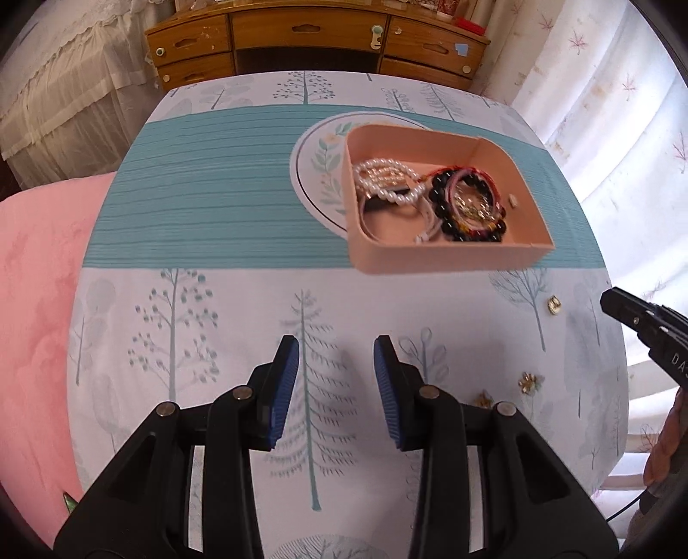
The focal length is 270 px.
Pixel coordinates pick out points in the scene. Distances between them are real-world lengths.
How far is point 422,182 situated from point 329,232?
0.095 meters

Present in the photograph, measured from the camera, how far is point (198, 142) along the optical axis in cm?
25.2

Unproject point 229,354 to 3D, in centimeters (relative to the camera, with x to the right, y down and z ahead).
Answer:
(-7.6, 5.9, 16.9)

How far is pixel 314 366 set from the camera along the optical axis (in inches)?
6.74

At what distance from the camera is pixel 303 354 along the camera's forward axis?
0.571 ft

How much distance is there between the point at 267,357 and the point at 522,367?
0.694ft

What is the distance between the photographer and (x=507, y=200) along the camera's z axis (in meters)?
0.230

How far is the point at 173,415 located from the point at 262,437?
0.096 ft

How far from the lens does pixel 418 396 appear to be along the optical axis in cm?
7.6

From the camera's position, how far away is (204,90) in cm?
30.6

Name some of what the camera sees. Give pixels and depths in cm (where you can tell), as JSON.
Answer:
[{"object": "pearl bracelet", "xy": [386, 181]}, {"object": "pink tray", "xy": [451, 258], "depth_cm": 18.4}, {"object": "tree-print tablecloth", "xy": [214, 335], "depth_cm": 17.3}, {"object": "black bead bracelet", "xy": [469, 219]}, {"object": "round printed mat", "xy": [317, 172], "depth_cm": 24.1}]

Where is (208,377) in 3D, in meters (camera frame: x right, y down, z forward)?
(-0.091, 0.075, 0.160)

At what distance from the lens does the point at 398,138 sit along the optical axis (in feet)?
0.746

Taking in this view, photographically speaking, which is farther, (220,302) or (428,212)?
(428,212)

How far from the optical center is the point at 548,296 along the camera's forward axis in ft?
0.685

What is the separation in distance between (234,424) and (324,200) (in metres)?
0.198

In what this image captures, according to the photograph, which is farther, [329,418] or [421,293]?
[421,293]

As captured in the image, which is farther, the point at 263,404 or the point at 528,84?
the point at 528,84
